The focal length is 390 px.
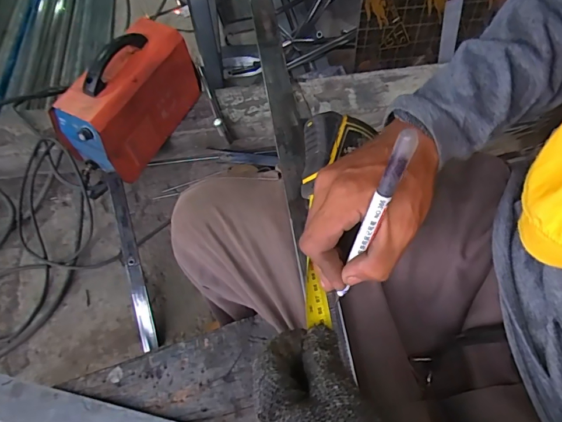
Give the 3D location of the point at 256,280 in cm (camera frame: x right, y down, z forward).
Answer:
(-2.4, 6.9, 38.4)

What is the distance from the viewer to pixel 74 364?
807 mm

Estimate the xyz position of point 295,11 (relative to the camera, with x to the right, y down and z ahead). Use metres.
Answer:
(0.056, -0.776, 1.501)

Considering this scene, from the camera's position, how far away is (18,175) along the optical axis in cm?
105.2

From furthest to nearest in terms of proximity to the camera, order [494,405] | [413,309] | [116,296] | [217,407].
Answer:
[116,296] > [217,407] > [413,309] > [494,405]

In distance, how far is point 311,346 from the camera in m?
0.302

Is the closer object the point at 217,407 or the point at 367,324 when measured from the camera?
the point at 367,324

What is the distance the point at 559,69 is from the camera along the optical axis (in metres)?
0.282

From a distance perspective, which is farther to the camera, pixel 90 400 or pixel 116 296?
pixel 116 296

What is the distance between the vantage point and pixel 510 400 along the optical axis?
0.295 meters

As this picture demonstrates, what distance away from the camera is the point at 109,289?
0.902 meters

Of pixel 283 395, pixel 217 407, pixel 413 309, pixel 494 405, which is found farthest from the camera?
pixel 217 407

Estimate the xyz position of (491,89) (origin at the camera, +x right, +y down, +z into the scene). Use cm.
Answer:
(15.4, -8.9, 28.3)

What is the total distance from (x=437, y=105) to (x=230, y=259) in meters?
0.236

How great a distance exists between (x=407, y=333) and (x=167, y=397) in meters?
0.265

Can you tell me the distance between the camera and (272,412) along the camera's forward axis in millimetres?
260

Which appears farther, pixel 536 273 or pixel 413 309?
pixel 413 309

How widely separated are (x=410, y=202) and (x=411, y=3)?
3.291ft

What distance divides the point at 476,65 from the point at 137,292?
764 millimetres

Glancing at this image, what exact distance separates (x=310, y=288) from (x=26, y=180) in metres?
1.000

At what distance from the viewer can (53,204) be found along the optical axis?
3.332 feet

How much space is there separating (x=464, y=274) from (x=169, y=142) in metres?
0.858

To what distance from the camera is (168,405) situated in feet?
1.367
